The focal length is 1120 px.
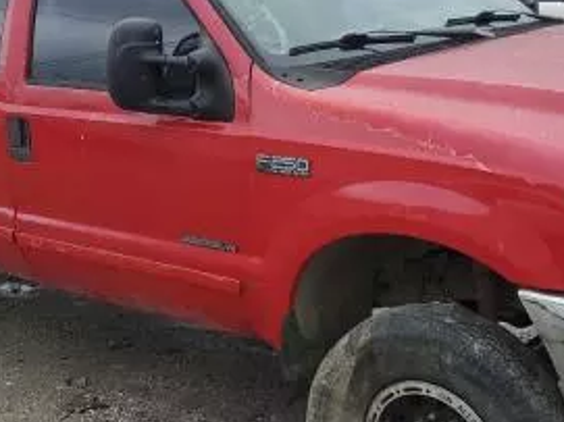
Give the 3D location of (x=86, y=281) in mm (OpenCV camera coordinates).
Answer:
(-789, 287, 4536)

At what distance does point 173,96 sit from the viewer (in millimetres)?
3767

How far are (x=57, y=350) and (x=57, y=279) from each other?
90cm

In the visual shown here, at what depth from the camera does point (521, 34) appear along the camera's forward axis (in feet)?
13.8

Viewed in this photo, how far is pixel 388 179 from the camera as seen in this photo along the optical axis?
329cm

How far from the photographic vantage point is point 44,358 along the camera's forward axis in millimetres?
5423

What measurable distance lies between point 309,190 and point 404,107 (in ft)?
1.36

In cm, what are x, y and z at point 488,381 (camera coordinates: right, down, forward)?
(59, 49, 317)

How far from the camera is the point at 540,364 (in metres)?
3.27

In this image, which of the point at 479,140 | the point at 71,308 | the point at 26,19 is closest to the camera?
the point at 479,140

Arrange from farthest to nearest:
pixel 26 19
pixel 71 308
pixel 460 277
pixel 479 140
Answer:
pixel 71 308 → pixel 26 19 → pixel 460 277 → pixel 479 140

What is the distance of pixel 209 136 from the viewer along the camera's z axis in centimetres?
378

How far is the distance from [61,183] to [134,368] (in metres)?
1.16

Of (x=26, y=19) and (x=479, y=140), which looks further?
(x=26, y=19)

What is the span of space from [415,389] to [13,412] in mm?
2122

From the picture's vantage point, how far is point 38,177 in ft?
14.8

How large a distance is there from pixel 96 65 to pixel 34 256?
0.93 metres

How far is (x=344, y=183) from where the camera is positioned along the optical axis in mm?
3402

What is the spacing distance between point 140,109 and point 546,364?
5.17 ft

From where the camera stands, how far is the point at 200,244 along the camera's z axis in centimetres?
395

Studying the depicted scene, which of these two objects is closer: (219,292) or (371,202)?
(371,202)

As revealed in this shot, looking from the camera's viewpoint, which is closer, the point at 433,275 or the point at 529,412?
the point at 529,412

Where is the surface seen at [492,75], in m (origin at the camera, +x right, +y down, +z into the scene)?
(0.65, -0.42, 3.45)
